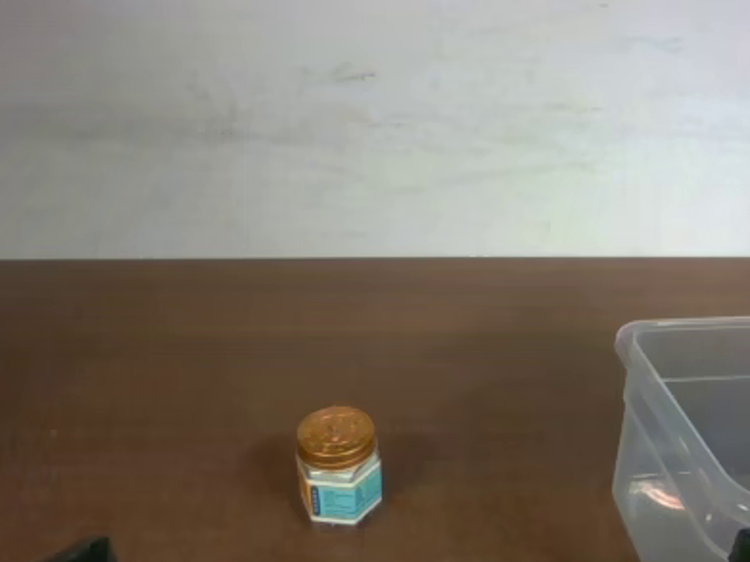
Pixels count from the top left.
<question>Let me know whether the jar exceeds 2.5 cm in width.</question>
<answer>yes</answer>
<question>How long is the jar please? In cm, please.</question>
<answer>6.0</answer>
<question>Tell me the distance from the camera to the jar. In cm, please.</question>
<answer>31.0</answer>
